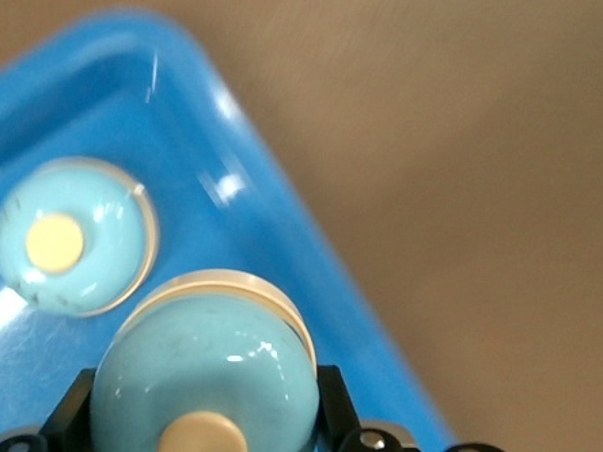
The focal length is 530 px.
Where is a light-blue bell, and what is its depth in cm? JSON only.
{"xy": [203, 406], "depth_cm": 11.7}
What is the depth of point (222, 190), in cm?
22.1
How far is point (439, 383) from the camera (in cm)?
23.6
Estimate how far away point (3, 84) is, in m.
0.195
